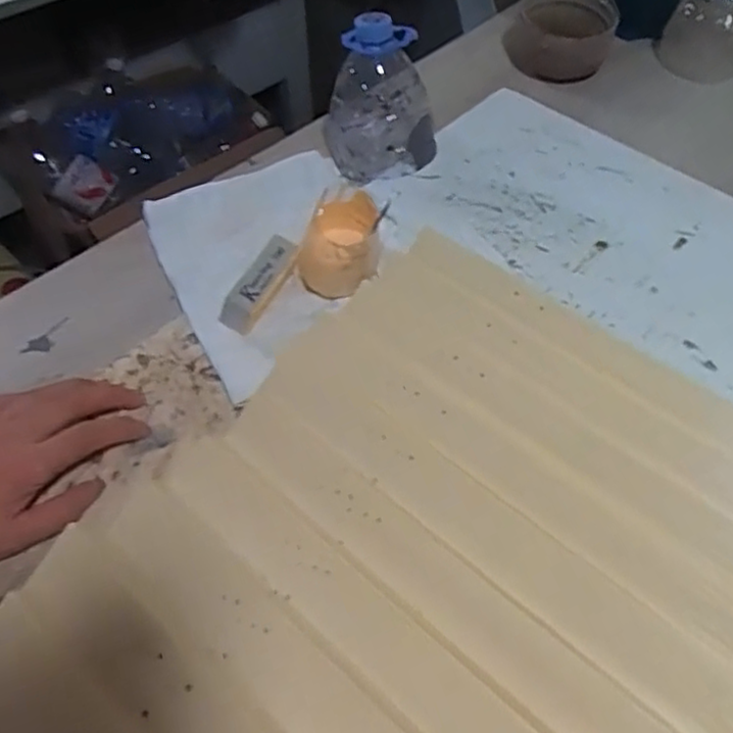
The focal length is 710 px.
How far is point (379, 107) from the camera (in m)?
0.58
